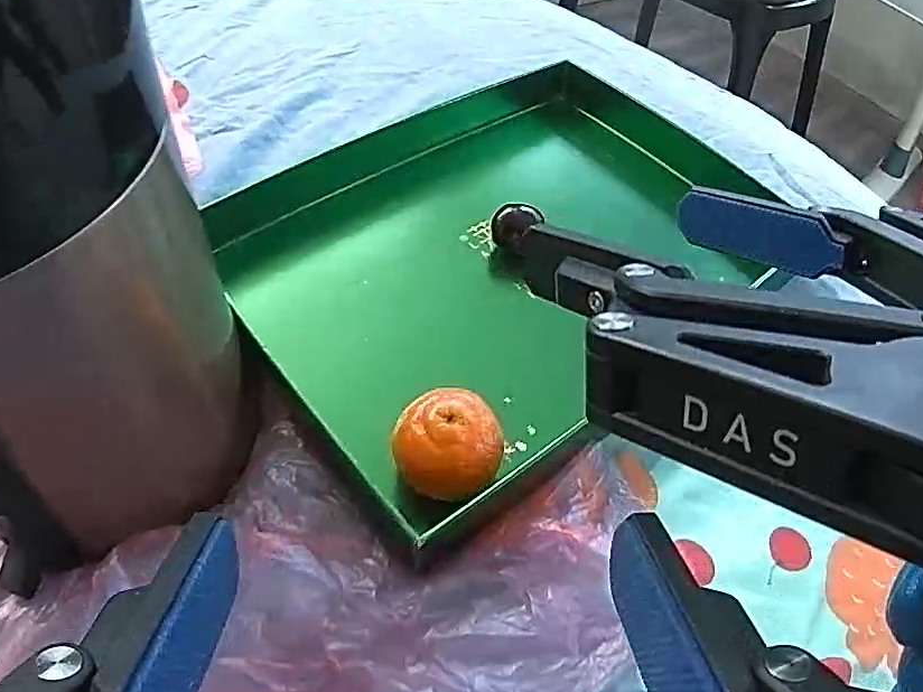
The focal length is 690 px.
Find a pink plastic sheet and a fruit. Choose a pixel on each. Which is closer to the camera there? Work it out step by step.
Pink plastic sheet: at (436, 675), depth ≈ 22.7 cm
Fruit: at (448, 432), depth ≈ 26.2 cm
Depths: 22.7 < 26.2
Answer: pink plastic sheet
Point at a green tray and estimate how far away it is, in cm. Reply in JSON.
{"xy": [355, 265], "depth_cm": 36.9}
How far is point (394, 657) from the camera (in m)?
0.232
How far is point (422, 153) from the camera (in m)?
0.428
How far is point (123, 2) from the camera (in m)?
0.157
